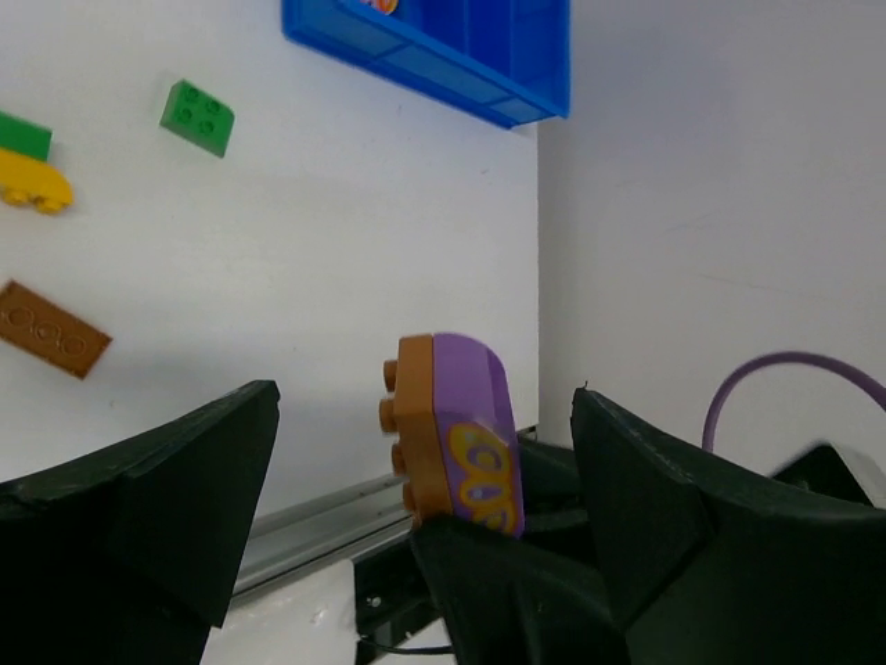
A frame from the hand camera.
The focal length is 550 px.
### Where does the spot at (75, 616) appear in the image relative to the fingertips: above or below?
The spot at (75, 616) appears below the fingertips in the image.

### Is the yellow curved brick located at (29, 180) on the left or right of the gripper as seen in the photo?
It's left for the yellow curved brick located at (29, 180).

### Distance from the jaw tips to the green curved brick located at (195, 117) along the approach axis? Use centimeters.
27.4cm or so.

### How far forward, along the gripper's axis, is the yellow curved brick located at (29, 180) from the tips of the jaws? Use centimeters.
Estimated 17.1cm.

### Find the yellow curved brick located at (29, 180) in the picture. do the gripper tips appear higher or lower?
In the picture, the gripper tips appear lower than the yellow curved brick located at (29, 180).

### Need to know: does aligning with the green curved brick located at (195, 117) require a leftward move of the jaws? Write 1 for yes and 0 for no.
1

